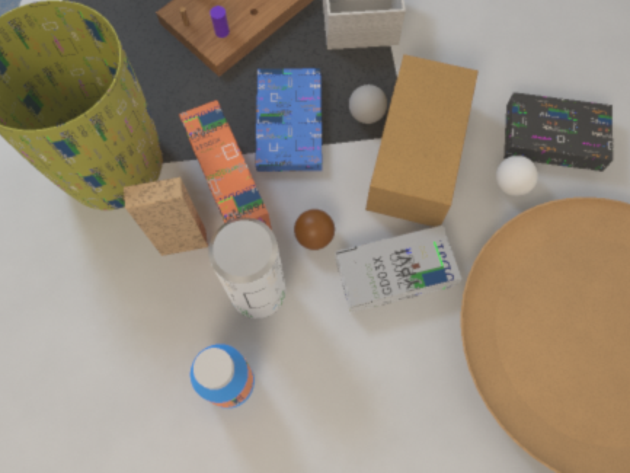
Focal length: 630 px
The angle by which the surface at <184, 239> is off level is 90 degrees.
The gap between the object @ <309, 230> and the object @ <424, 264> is 1.1 centimetres.
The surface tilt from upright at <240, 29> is 90 degrees.
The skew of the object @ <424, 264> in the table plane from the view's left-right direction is 14 degrees.
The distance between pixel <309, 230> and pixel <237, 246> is 12.0 centimetres.
